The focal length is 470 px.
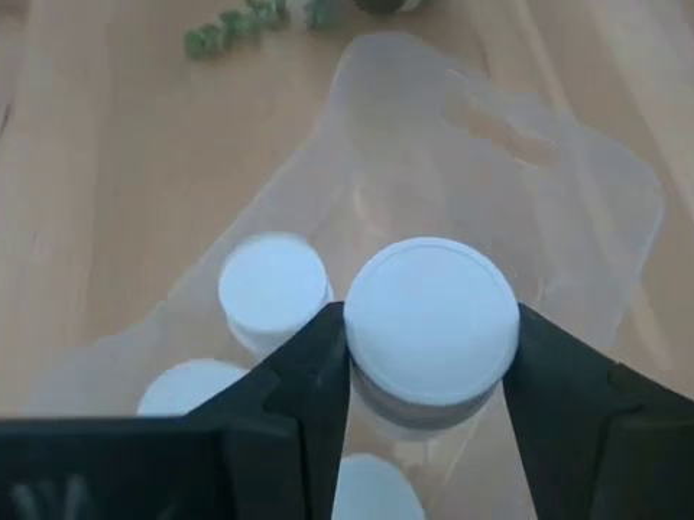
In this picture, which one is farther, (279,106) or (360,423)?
(279,106)

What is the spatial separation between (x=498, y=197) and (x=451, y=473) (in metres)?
0.147

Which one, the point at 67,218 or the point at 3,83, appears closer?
the point at 67,218

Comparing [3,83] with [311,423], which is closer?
[311,423]

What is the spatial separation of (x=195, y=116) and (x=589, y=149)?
9.26 inches

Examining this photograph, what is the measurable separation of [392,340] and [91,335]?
18.0cm

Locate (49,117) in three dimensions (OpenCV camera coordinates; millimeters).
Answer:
(-167, -80, 273)

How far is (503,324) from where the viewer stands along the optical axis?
0.309 feet

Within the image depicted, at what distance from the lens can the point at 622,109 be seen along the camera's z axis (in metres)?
0.291

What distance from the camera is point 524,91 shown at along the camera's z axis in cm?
29.5

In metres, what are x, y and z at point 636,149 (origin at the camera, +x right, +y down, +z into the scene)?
(0.179, -0.068, 0.278)

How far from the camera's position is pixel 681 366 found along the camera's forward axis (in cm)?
22.2

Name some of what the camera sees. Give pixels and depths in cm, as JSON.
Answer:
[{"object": "cap", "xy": [411, 397], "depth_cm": 9.1}]

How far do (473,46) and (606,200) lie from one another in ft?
0.442

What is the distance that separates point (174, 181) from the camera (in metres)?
0.259

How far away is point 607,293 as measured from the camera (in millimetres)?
238

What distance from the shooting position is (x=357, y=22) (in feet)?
1.030

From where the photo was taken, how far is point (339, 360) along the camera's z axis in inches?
3.51
